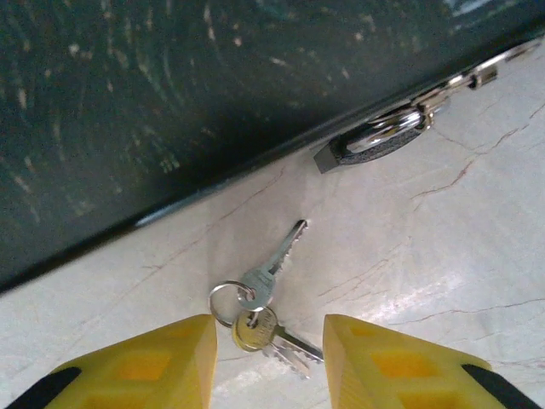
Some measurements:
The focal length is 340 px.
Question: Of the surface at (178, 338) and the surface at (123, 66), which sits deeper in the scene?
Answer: the surface at (178, 338)

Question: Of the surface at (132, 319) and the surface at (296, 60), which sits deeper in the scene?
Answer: the surface at (132, 319)

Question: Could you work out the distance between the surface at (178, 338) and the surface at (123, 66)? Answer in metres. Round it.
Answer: approx. 0.06 m

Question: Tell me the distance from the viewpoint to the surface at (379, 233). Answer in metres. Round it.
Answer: approx. 0.13 m

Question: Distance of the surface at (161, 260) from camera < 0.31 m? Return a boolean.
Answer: true

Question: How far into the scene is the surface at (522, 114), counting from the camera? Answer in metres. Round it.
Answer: approx. 0.13 m

